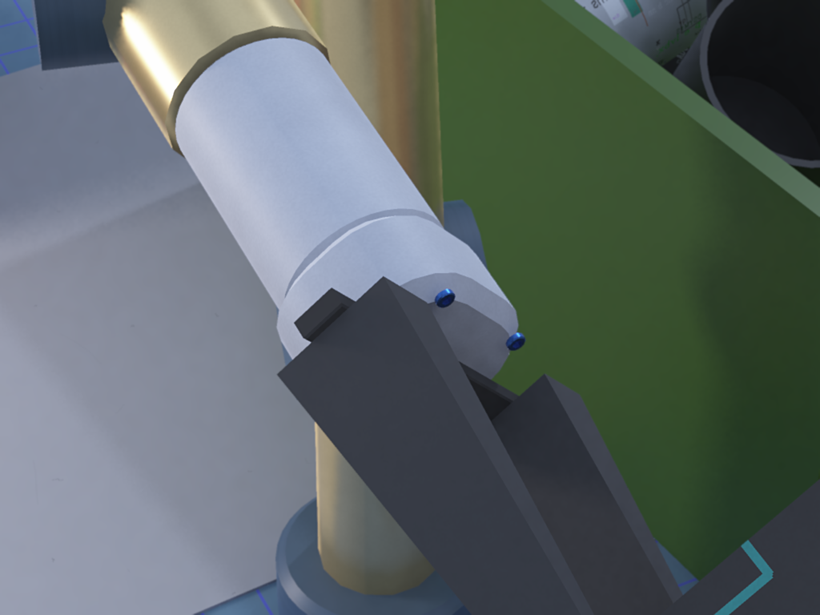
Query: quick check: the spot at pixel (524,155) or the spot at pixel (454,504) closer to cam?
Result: The spot at pixel (454,504)
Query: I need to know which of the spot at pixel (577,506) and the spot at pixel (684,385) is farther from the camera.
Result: The spot at pixel (684,385)
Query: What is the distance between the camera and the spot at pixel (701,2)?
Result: 103.8 centimeters
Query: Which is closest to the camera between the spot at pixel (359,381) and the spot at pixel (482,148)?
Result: The spot at pixel (359,381)
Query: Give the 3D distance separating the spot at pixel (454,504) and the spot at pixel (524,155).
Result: 46.8 centimeters
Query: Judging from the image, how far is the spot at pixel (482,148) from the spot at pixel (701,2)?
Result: 13.8 centimeters
